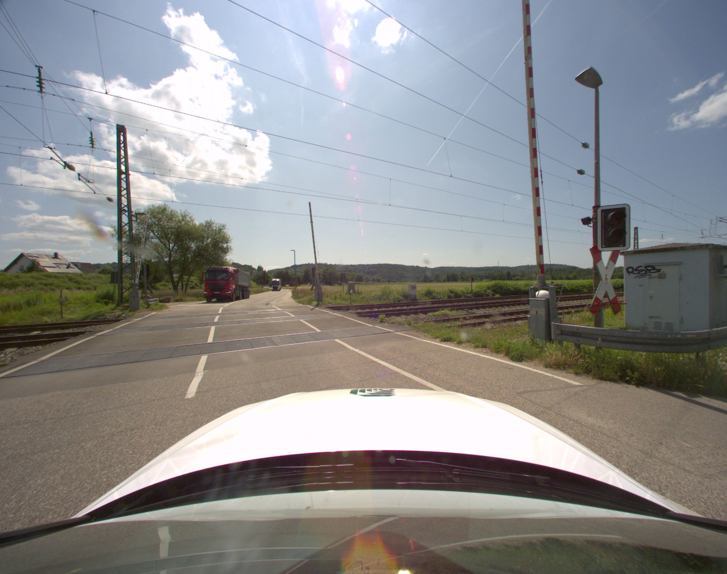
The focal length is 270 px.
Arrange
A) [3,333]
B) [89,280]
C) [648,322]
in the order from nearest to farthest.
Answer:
[648,322] → [3,333] → [89,280]

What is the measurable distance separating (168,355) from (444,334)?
6955 millimetres

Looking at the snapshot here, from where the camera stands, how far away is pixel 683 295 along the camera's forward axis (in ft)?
24.0

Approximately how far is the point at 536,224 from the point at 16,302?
77.6 feet

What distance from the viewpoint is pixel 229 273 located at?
87.1ft

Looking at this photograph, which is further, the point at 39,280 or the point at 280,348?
the point at 39,280

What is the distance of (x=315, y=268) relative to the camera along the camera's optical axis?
21.2m

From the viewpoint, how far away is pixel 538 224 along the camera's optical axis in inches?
228

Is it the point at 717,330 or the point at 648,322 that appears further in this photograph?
the point at 648,322

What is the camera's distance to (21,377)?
200 inches

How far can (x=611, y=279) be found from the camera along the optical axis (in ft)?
15.6

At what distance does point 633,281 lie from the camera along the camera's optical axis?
26.8 feet

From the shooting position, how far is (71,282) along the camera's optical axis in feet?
135

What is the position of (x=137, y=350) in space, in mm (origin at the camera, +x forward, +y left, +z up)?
(7070, 6005, -1677)

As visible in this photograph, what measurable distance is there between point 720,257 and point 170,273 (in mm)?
50121

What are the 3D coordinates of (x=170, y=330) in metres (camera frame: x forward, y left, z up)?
(9.93, 7.24, -1.61)

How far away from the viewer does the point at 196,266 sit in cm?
3739

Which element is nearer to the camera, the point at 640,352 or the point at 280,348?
the point at 640,352

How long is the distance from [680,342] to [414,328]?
609 centimetres

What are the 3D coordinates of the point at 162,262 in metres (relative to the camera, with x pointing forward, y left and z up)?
(37.50, 28.44, 3.09)

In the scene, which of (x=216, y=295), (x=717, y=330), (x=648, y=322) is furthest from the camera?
(x=216, y=295)

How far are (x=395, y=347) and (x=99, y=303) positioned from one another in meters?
20.3

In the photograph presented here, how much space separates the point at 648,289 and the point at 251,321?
1401 cm
